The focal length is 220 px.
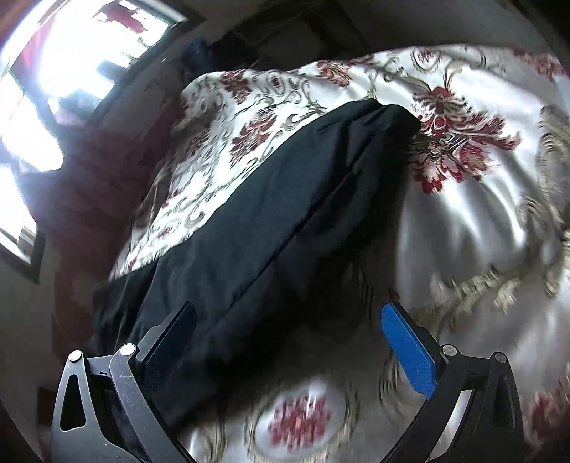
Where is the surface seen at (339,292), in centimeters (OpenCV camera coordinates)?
(3.5, 3.5, 13.9)

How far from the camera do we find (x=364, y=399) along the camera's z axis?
0.296 feet

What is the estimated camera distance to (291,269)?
12.6 cm

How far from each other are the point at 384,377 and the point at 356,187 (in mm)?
118

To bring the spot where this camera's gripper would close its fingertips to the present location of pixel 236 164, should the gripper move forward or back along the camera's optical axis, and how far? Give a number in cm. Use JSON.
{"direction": "forward", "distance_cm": 32.0}

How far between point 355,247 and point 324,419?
109 millimetres

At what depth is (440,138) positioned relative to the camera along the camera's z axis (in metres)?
0.13

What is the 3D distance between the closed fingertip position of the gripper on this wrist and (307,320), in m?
0.02

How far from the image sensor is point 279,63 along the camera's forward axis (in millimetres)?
747

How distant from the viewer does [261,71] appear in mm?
481

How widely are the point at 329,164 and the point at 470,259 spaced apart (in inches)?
4.27

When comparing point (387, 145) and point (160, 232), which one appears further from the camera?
point (160, 232)

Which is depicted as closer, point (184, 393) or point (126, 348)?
point (126, 348)

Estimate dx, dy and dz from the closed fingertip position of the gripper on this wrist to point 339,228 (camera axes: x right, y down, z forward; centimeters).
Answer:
(3.1, -4.3, 0.1)

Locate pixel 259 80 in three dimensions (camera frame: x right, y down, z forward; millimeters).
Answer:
(-75, -439, 484)

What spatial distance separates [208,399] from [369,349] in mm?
116

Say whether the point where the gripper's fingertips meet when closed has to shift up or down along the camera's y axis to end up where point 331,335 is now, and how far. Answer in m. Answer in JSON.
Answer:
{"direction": "down", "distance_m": 0.023}

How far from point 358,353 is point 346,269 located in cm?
5.7

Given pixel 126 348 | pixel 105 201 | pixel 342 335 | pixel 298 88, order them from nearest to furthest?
pixel 126 348 < pixel 342 335 < pixel 298 88 < pixel 105 201

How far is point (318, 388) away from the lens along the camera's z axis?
104mm

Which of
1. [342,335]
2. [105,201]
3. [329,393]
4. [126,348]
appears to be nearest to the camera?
[126,348]

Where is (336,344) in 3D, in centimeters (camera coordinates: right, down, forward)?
(3.0, 6.4, 12.1)

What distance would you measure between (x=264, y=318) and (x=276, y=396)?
0.05 metres

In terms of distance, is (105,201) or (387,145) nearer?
(387,145)

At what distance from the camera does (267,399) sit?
0.352 feet

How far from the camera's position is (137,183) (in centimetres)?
80.6

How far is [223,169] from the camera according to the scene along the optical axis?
48.2cm
